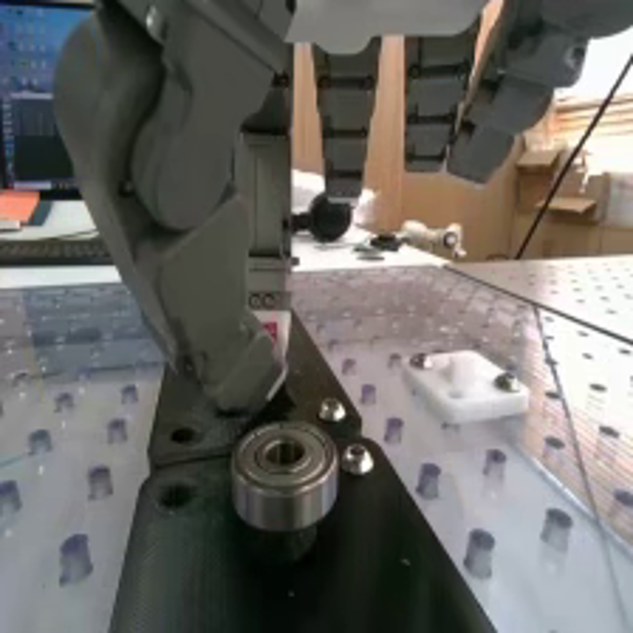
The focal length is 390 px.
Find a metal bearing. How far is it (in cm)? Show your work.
Pixel: (284, 476)
Edge pixels: (233, 477), (337, 477)
Size in the image = 337 - 233 = 104 px
True size: about 2.2 cm
Distance = focal length * true size / size in the image = 390 * 2.2 / 104 = 8.3 cm
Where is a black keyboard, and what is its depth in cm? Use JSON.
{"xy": [35, 252], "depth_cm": 74.5}
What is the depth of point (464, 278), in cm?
36.1
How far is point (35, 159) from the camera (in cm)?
87.7
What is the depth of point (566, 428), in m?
0.146
